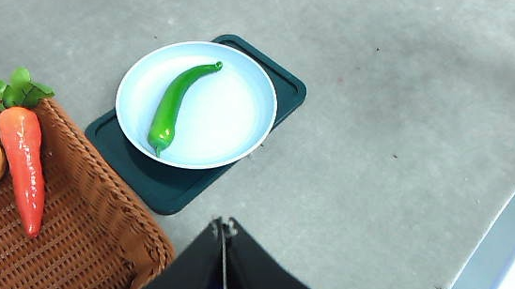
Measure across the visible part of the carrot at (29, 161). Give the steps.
Actual size ≈ 17.7 cm
Endpoints: (22, 67), (35, 237)
Apparent size = √((35 - 22)² + (237 - 67)²) = 170 px
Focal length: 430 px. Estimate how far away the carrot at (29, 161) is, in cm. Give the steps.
Distance = focal length × actual size / apparent size = 430 × 17.7 / 170 = 44.8 cm
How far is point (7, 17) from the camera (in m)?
0.64
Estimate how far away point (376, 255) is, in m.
0.46
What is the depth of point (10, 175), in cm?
48.2
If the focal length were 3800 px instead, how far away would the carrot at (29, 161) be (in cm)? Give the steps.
Distance = focal length × actual size / apparent size = 3800 × 17.7 / 170 = 395.6 cm
